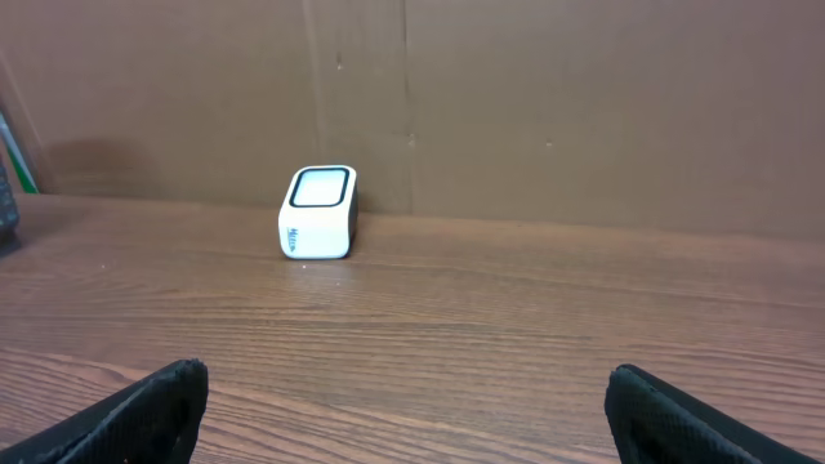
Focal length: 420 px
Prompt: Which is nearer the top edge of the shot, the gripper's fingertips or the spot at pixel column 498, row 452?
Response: The gripper's fingertips

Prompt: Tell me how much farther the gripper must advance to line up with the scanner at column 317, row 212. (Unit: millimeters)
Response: 411 mm

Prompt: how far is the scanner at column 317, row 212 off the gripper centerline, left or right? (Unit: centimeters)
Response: Left: 11.7 cm

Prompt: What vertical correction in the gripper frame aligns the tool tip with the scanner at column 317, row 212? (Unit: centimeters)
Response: Down: 12.5 cm

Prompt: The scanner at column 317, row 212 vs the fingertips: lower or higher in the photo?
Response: Higher

